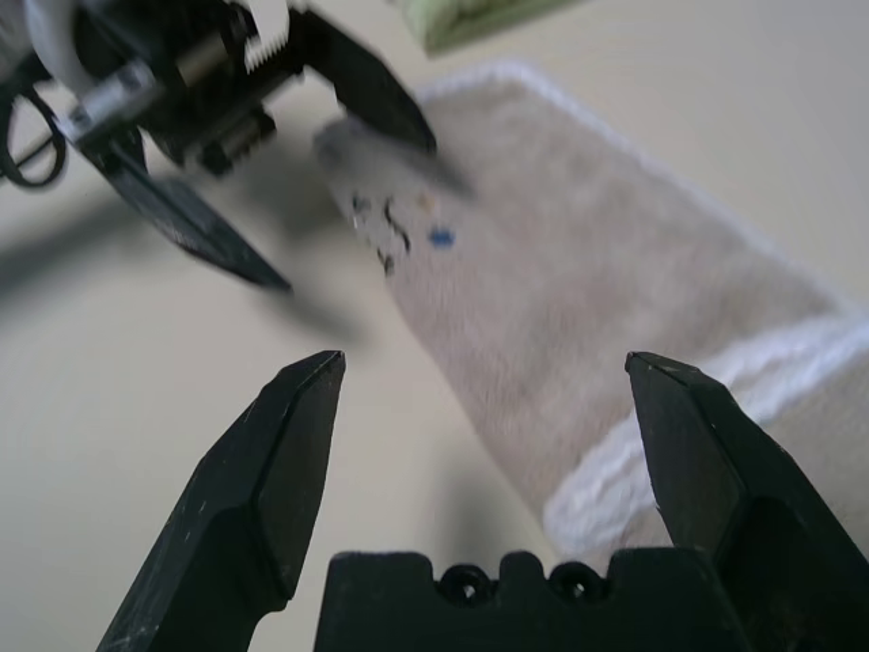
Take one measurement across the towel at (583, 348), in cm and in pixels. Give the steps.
Physical size: about 12.4 cm
Edge pixels: (471, 420), (757, 238)
Size in the image = sqrt((757 - 471)^2 + (420 - 238)^2) = 339 px
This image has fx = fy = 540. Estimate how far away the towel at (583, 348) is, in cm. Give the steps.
Distance from the camera = focal length * physical size / size in the image = 540 * 12.4 / 339 = 19.8 cm
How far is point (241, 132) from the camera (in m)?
0.221
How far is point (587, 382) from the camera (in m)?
0.170
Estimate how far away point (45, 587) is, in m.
0.178
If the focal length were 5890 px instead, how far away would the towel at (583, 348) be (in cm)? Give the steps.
Distance from the camera = focal length * physical size / size in the image = 5890 * 12.4 / 339 = 215.4 cm
